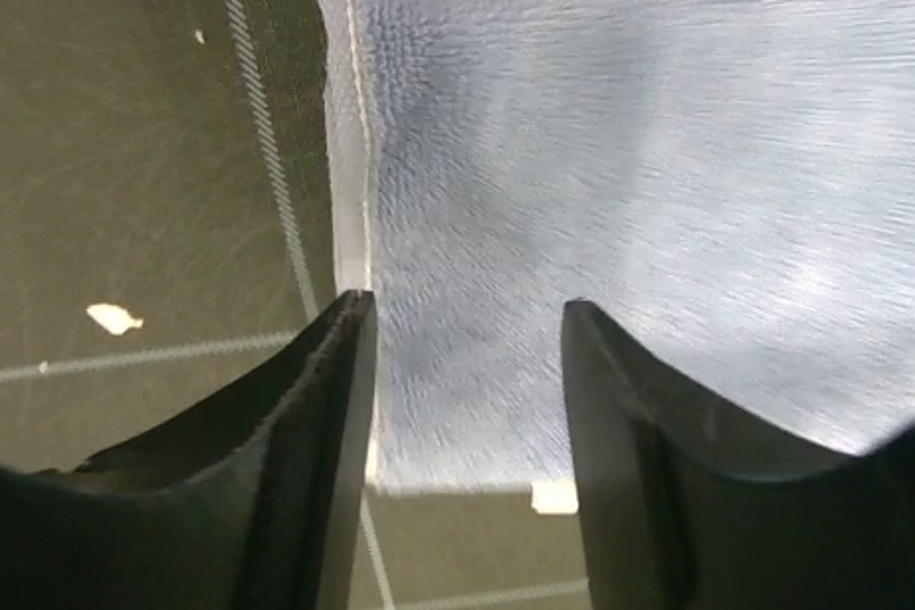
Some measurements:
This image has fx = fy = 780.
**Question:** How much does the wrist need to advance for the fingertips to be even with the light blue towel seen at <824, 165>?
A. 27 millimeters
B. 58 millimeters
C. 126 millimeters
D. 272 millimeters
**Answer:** A.

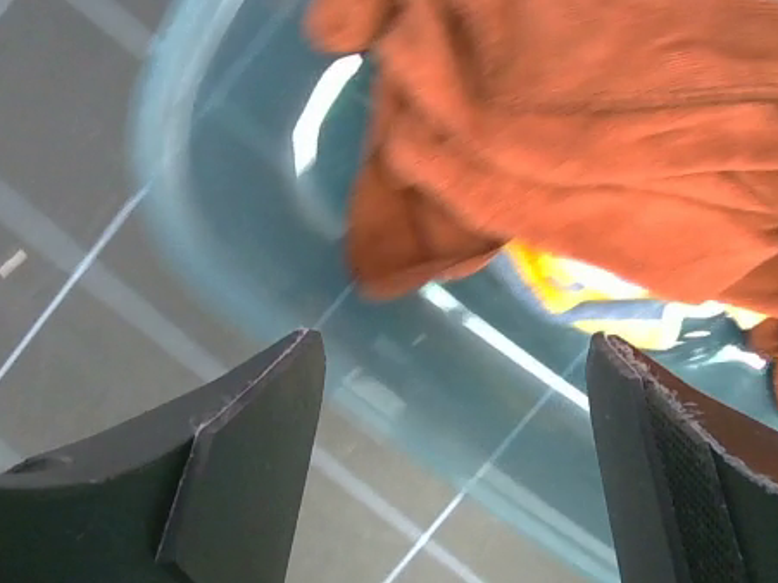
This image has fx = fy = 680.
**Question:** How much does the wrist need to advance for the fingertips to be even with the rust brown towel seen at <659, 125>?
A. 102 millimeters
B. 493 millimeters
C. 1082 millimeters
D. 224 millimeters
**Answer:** A.

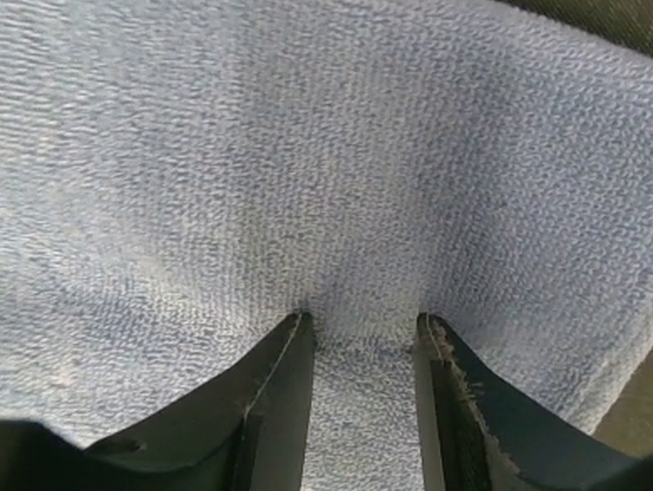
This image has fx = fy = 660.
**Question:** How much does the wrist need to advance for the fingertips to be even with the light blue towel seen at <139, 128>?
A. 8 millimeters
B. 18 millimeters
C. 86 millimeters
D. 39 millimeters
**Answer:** B.

